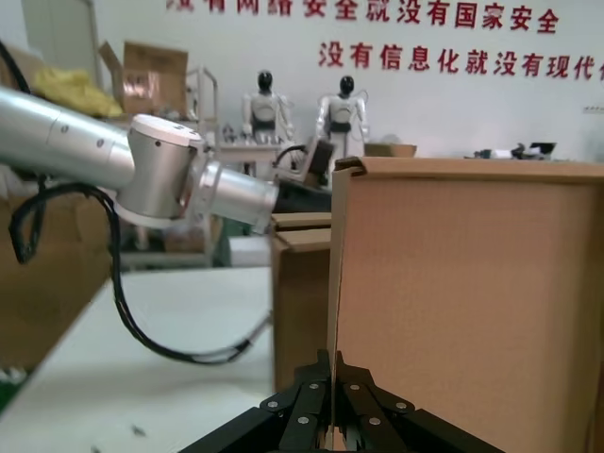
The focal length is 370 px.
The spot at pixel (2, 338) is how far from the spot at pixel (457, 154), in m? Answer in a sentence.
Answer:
Taking depth into account, the spot at pixel (457, 154) and the spot at pixel (2, 338) are 4.534 meters apart.
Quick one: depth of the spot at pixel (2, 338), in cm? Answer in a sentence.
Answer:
Seen from the camera, the spot at pixel (2, 338) lies at a depth of 152.1 centimeters.
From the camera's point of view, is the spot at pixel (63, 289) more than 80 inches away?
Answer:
No.
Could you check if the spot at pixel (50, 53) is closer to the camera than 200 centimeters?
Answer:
No.
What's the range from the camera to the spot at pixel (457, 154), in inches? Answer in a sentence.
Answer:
The camera sees the spot at pixel (457, 154) at a depth of 177.3 inches.
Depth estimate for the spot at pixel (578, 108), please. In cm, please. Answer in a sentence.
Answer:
The camera sees the spot at pixel (578, 108) at a depth of 452.7 centimeters.
